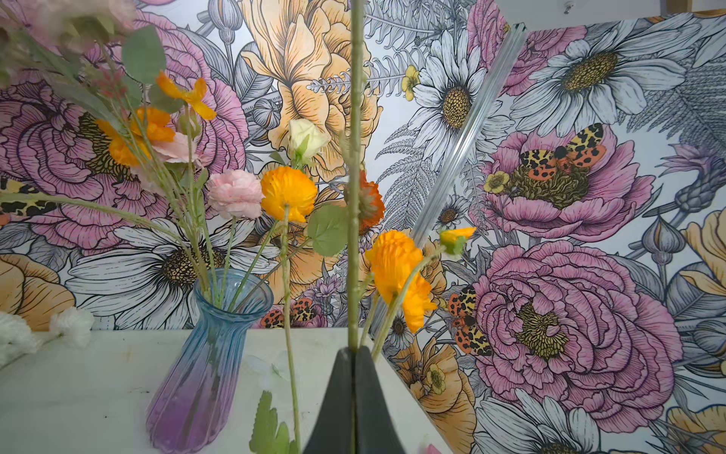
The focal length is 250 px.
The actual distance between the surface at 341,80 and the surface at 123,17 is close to 14.4 inches.
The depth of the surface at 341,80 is 20.9 inches.
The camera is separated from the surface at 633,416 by 16.7 inches.
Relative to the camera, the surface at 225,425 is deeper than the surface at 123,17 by 6.5 inches.
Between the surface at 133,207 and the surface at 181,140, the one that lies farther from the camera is the surface at 133,207.
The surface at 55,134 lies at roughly 13.9 inches from the camera.
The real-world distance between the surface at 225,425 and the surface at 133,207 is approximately 14.3 inches.
